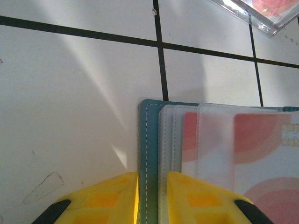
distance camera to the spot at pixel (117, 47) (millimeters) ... 99
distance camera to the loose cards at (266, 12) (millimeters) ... 156
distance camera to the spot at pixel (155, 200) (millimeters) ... 95
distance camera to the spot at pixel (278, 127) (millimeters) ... 92
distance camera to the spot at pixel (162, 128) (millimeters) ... 94
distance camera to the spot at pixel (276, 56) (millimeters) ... 180
